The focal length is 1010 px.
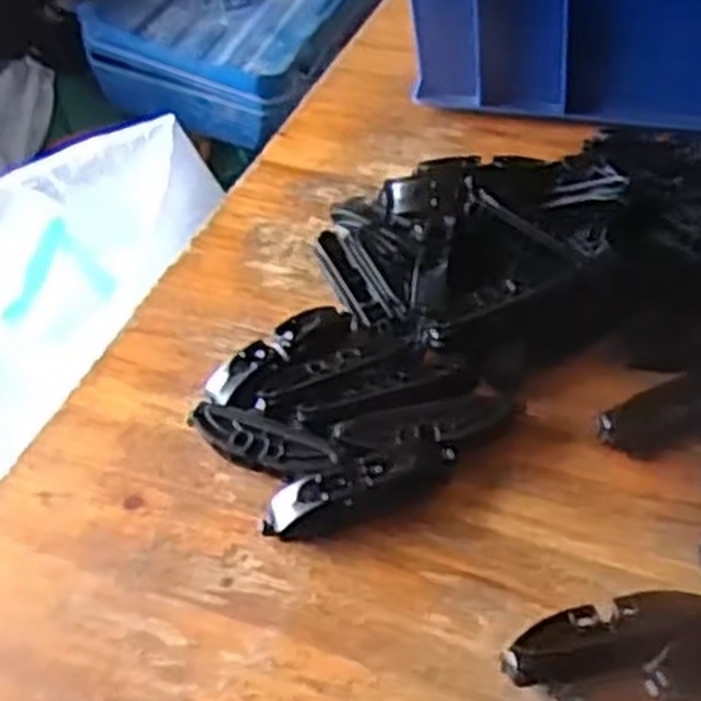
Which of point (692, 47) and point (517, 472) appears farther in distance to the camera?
point (692, 47)

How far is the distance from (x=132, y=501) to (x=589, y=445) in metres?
0.198

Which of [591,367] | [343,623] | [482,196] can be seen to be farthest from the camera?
[482,196]

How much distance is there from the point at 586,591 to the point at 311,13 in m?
1.113

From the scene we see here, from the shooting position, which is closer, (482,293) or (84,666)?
(84,666)

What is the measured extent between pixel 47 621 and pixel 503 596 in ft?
0.592

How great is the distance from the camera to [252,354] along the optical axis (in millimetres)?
471

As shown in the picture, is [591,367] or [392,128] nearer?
[591,367]

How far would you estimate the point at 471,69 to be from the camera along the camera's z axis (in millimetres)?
583

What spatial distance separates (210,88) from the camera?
129.1cm

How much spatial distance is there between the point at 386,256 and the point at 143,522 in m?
0.175

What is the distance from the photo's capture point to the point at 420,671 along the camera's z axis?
0.370m

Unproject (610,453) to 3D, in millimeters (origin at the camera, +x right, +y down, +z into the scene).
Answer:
(110, 44, 423)

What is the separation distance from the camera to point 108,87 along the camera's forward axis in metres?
1.350

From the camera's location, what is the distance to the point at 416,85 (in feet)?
2.029

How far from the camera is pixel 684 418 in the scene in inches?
16.43

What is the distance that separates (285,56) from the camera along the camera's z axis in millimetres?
1278

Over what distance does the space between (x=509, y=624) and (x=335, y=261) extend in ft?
0.680

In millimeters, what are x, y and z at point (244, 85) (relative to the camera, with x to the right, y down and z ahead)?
(-133, -332, 1275)

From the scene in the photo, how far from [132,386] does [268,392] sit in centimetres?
7.4

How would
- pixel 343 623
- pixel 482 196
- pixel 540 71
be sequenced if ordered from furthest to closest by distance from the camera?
pixel 540 71
pixel 482 196
pixel 343 623

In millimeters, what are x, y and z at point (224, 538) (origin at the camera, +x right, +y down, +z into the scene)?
(-52, 78, 419)

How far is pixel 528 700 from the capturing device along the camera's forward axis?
35.5 cm
